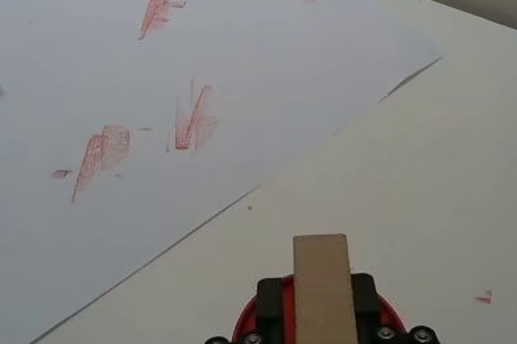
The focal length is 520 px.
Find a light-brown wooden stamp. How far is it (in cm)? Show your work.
Location: (323, 313)
Edge pixels: (296, 318), (354, 314)
Apparent size = sqrt((354 - 296)**2 + (318 - 314)**2) = 58 px
Physical size ~ 1.7 cm
Distance from the camera = focal length * physical size / apparent size = 520 * 1.7 / 58 = 15.2 cm
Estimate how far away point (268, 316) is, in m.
0.154
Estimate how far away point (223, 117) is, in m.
0.278
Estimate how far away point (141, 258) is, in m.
0.214
